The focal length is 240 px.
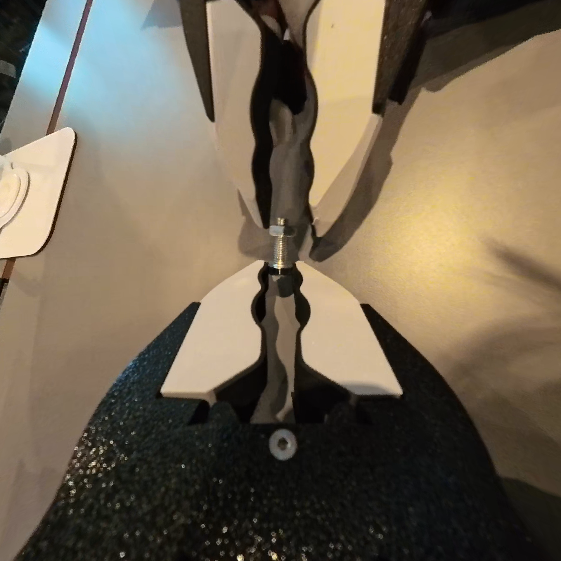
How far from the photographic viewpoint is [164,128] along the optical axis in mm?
230

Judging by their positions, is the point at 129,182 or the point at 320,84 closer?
the point at 320,84

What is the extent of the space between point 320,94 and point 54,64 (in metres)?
0.537

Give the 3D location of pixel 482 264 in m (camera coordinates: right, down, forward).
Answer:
(0.097, -0.008, 0.113)

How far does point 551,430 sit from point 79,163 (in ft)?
1.429

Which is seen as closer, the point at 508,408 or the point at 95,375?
the point at 508,408

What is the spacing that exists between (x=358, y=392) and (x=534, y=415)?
0.091 meters

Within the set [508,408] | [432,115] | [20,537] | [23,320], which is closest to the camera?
[508,408]

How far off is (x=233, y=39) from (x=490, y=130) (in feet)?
0.439

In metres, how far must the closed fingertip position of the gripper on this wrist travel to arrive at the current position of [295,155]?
0.083

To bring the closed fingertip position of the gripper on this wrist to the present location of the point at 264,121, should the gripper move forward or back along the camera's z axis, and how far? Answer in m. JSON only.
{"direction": "back", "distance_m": 0.030}

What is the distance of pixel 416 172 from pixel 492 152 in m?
0.035

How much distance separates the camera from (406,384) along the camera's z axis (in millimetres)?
66

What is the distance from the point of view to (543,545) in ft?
0.286

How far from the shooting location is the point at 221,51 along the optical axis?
99mm

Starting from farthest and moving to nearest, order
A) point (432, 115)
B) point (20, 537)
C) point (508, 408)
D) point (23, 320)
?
point (23, 320), point (20, 537), point (432, 115), point (508, 408)

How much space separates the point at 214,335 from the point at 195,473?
0.040 meters

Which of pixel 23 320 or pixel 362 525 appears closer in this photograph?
pixel 362 525

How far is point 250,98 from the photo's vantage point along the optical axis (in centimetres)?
10.2

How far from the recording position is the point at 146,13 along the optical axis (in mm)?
293

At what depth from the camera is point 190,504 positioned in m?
0.042

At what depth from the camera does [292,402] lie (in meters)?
0.132

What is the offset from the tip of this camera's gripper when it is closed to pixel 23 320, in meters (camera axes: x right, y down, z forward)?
(-0.272, 0.051, 0.105)

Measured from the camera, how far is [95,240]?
233mm

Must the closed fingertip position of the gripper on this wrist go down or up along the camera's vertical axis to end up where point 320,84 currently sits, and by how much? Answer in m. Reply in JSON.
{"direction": "up", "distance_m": 0.065}

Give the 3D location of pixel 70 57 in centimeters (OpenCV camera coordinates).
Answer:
(-31.5, -33.5, 35.3)

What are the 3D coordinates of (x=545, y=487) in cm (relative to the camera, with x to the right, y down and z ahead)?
(10.2, 7.9, 9.0)
